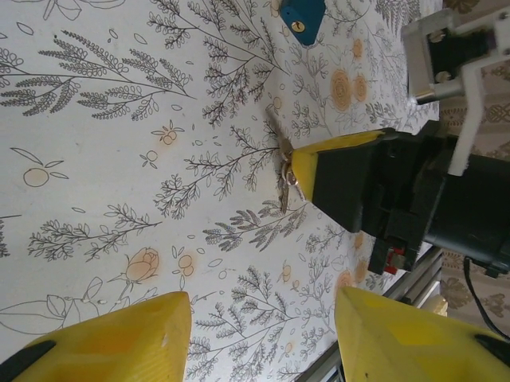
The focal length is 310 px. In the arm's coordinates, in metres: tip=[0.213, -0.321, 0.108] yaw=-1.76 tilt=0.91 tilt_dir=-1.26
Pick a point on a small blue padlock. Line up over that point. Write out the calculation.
Small blue padlock: at (301, 15)
Going straight down, the gripper lands at: (125, 253)
Error right in the image ≈ 0.125 m
Error up in the image ≈ 0.153 m
Image right, in the arm's axes = (cos(yaw), sin(yaw)) = (cos(-1.76), sin(-1.76)) = (-0.188, -0.982)
Image up, in the arm's axes = (-sin(yaw), cos(yaw)) = (0.982, -0.188)
Move = error right * image right + error up * image up = 0.125 * (-0.188, -0.982) + 0.153 * (0.982, -0.188) = (0.127, -0.152) m
Goal = tip + move = (0.213, -0.321) + (0.127, -0.152) = (0.340, -0.473) m
Distance to move = sqrt(0.127^2 + (-0.152)^2) = 0.198 m
Lined up before moving (within 0.02 m)? 0.198 >= 0.02, so no
